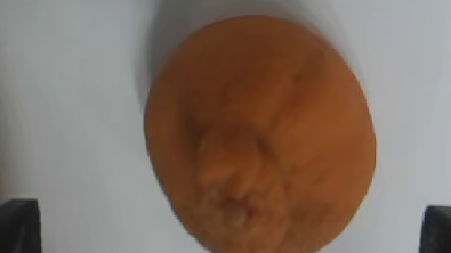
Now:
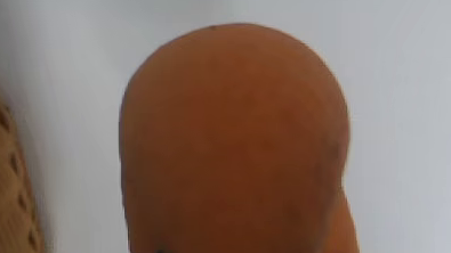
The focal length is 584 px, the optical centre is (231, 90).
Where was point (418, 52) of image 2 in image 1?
[435, 50]
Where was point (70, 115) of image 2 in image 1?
[29, 113]
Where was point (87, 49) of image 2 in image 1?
[45, 39]
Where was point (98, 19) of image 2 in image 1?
[57, 5]
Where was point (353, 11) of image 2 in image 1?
[358, 1]
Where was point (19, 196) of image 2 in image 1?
out of view
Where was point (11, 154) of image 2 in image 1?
out of view
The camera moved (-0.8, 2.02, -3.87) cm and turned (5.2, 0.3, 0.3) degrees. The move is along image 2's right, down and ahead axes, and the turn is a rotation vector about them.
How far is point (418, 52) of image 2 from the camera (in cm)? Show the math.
Match in image 1: (435, 50)
Lens distortion: small
Without the rotation = (435, 50) rotated by (-5.2, -0.3, -0.3) degrees = (431, 102)
Parallax in y = 102 - 52 = 50 px
Pixels from centre = 102 - 90 = 12 px
Depth = (focal length * move down - pixels from centre * move ahead) / parallax = (584 * 2.02 - 12 * (-3.87)) / 50 = (1179.68 - (-46.44)) / 50 = 1226.12 / 50 = 24.5 cm
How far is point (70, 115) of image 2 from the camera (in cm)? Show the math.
Match in image 1: (29, 113)
Lens distortion: small
Without the rotation = (29, 113) rotated by (-5.2, -0.3, -0.3) degrees = (24, 168)
Parallax in y = 168 - 115 = 53 px
Pixels from centre = 168 - 90 = 78 px
Depth = (focal length * move down - pixels from centre * move ahead) / parallax = (584 * 2.02 - 78 * (-3.87)) / 53 = (1179.68 - (-301.86)) / 53 = 1481.54 / 53 = 28.0 cm
